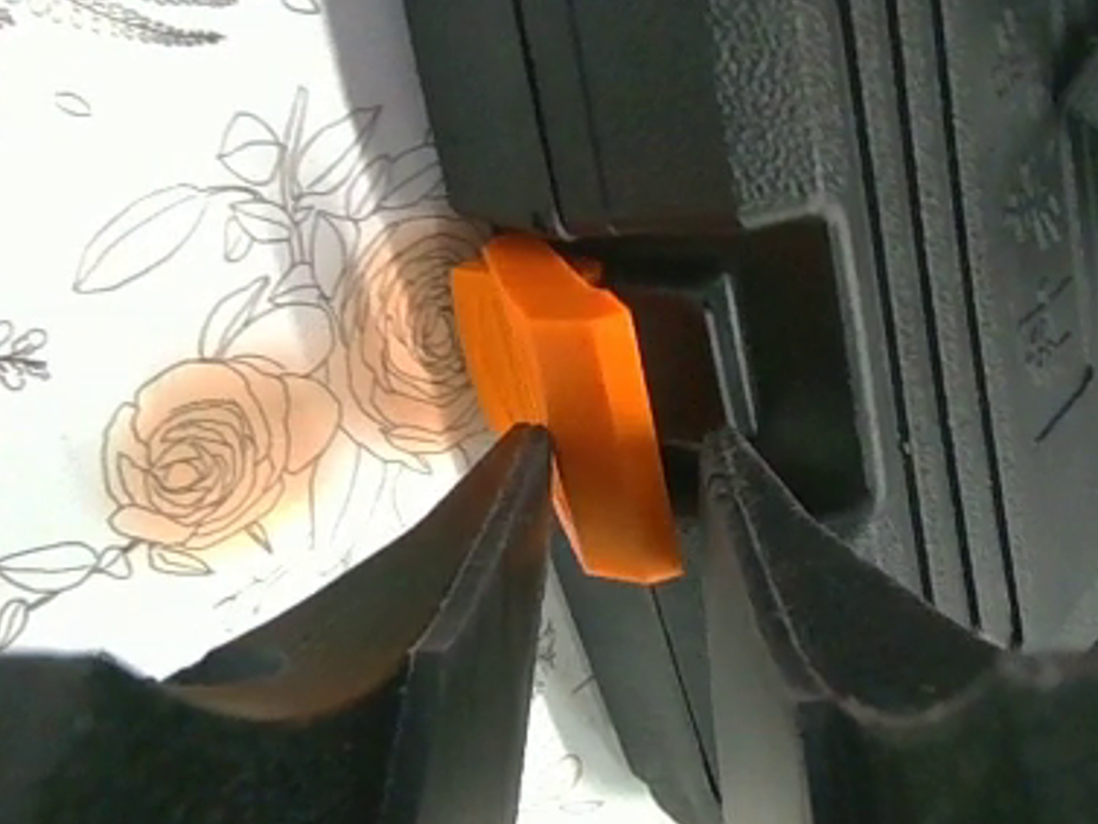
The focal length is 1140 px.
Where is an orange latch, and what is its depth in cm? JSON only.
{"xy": [554, 350], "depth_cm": 14.3}
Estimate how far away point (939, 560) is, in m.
0.170
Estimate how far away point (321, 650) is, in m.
0.077
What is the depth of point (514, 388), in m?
0.160
